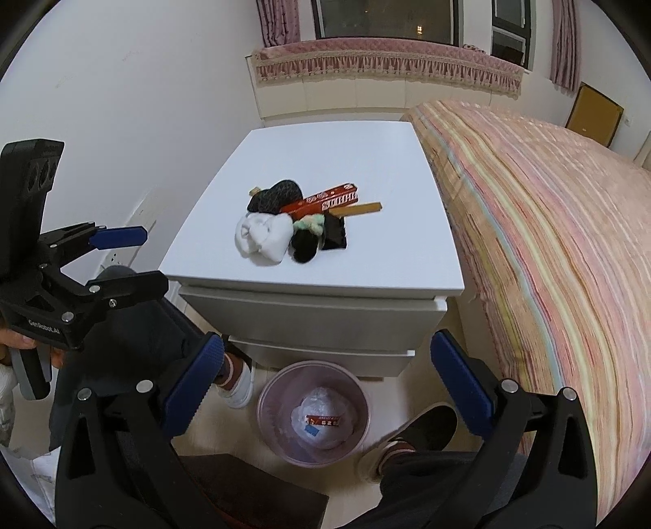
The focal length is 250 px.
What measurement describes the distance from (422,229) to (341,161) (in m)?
0.172

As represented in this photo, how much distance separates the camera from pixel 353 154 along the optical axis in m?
0.364

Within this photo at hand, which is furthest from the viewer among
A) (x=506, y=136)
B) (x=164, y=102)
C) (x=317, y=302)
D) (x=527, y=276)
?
(x=164, y=102)

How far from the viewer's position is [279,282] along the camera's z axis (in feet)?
0.771

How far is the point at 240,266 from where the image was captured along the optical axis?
0.252m

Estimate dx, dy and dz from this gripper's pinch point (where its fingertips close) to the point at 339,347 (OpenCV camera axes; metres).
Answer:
(0.020, 0.092, 0.247)

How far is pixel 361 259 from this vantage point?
240 mm

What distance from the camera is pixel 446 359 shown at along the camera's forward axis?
90 millimetres

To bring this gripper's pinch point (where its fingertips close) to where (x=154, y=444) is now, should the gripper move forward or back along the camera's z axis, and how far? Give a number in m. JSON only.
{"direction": "back", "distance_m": 0.091}

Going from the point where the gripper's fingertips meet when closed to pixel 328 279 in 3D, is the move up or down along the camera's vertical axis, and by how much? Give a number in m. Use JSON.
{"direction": "up", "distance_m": 0.023}

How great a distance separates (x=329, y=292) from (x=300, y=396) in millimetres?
428

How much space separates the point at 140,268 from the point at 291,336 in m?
0.556

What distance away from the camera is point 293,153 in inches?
15.11

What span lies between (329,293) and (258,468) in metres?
0.577

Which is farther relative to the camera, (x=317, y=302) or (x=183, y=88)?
(x=183, y=88)

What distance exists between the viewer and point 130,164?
1.692ft

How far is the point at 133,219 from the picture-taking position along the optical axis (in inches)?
21.77

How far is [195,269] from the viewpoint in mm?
256

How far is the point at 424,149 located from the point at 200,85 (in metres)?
0.954

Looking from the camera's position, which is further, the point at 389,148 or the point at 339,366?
the point at 339,366

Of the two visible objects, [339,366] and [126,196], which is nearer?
[339,366]

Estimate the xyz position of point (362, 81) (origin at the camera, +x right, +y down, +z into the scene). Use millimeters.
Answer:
(234, -1178, 1292)

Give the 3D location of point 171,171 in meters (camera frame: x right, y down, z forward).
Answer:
(-0.543, -0.328, 0.718)

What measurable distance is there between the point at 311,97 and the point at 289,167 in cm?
144.5

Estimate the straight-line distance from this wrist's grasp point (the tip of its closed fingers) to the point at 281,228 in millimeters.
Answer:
140

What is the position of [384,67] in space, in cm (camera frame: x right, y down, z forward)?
(36.7, -123.8, 118.9)

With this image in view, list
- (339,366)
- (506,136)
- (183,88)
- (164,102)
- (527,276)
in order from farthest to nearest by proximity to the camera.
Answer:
(183,88)
(164,102)
(506,136)
(339,366)
(527,276)
